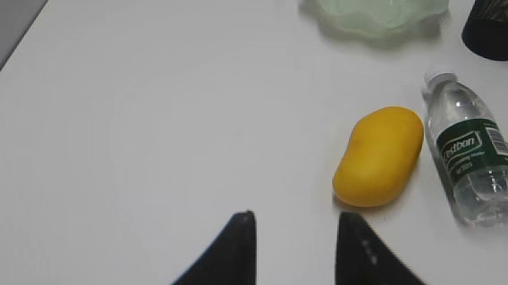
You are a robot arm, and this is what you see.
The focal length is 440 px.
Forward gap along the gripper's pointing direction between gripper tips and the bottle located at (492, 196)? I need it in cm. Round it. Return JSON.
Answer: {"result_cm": 22}
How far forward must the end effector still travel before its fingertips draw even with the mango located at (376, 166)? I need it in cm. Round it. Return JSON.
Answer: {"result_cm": 24}
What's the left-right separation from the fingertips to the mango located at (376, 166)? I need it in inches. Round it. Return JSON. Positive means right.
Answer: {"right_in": 3}
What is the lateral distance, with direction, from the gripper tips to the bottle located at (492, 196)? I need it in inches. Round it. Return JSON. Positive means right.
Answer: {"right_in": 7}
